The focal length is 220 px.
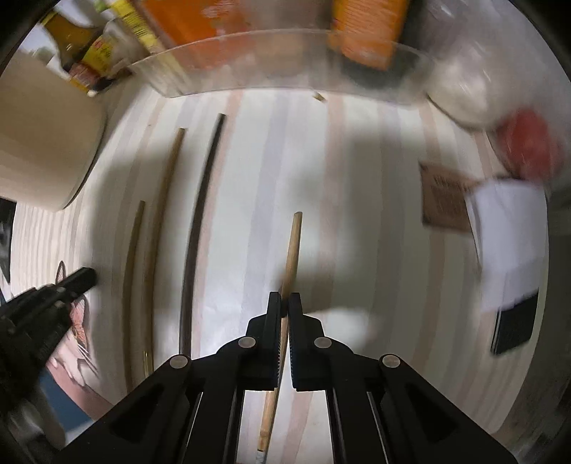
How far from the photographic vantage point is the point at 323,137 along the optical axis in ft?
0.416

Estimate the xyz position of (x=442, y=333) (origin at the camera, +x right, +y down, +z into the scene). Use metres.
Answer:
(0.103, 0.059, 0.107)

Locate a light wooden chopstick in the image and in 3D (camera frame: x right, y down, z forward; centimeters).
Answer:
[293,246], at (0.5, 0.2, 11.8)

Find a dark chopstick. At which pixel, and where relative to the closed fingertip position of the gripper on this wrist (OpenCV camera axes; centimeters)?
(200, 214), offset (-5.4, -5.4, 0.4)

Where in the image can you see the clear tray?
[286,64]

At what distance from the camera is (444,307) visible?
10.8 centimetres

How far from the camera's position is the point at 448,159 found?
0.114 m

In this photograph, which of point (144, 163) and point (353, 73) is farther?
point (144, 163)

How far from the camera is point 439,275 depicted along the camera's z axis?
4.36 inches

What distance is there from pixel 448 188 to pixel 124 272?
0.795 feet

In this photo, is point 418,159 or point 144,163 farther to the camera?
point 144,163

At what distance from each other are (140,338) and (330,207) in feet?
0.550

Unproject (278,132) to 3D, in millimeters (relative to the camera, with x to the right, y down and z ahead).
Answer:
(-3, -71, 131)

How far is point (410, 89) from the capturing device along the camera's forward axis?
119mm

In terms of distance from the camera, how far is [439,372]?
0.341 ft

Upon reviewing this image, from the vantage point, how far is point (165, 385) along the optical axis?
0.163 feet

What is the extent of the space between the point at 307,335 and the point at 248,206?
0.081 metres

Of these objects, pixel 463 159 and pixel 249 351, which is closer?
pixel 249 351

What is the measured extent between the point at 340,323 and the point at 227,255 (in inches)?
3.05

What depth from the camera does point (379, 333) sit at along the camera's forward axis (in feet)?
0.373
